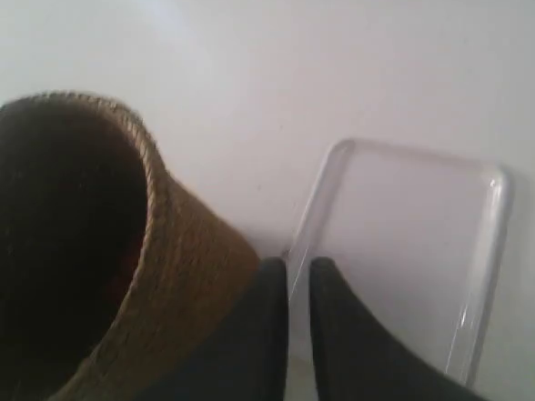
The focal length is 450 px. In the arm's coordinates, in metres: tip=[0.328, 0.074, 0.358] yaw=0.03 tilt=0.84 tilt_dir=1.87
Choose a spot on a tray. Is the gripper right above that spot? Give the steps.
Tray: at (409, 235)
Going straight down, the gripper lands at: (382, 367)
Gap right in the image ≈ 0.037 m
Gap up in the image ≈ 0.127 m
Image right, in the arm's axes = (cos(yaw), sin(yaw)) = (cos(0.03), sin(0.03)) = (1.000, 0.030)
Image up, in the arm's axes = (-sin(yaw), cos(yaw)) = (-0.030, 1.000)
Move = gap right · image right + gap up · image up = 0.037 · (1.000, 0.030) + 0.127 · (-0.030, 1.000) = (0.033, 0.128) m
New position = tip + move = (0.328, 0.074) + (0.033, 0.128) = (0.361, 0.202) m
Distance to move = √(0.033² + 0.128²) = 0.132 m
Lined up (within 0.02 m)? 0.132 ≥ 0.02, so no
